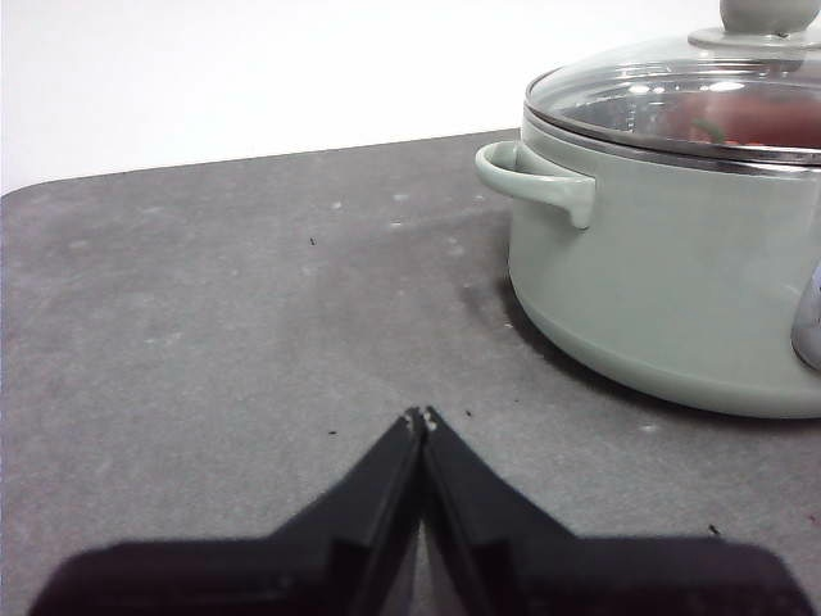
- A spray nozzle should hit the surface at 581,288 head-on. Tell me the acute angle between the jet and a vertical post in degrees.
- 90°.
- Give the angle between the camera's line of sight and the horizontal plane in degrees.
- 31°.
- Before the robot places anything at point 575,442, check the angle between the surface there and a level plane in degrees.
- 0°.
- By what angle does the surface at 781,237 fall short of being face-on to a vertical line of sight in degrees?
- 87°.
